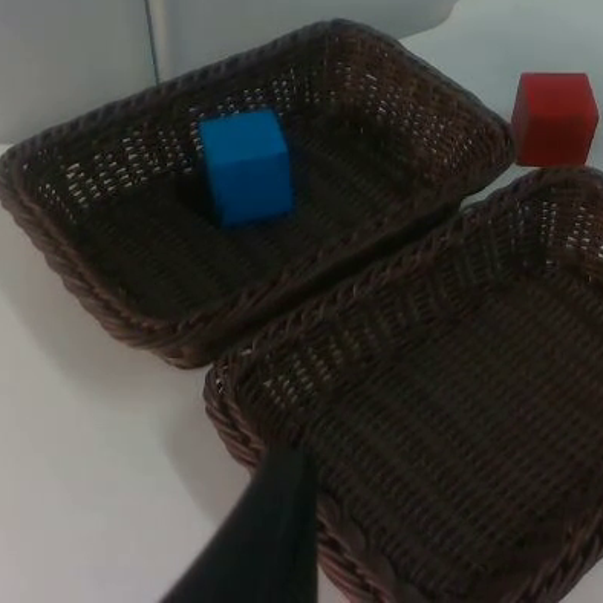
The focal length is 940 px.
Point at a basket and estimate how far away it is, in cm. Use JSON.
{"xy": [499, 397], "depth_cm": 53.1}
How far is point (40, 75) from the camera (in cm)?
66.5
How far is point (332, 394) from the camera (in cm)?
52.4
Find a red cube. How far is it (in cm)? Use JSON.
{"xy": [554, 120], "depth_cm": 65.3}
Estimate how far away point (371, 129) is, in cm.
67.8
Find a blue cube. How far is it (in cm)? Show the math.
Location: (244, 147)
Edge pixels: (238, 113), (258, 220)
Size in the image = √((258 − 238)² + (220 − 113)²) = 109 px
Physical size ≈ 6.9 cm
Distance from the camera = focal length × physical size / size in the image = 940 × 6.9 / 109 = 59.5 cm
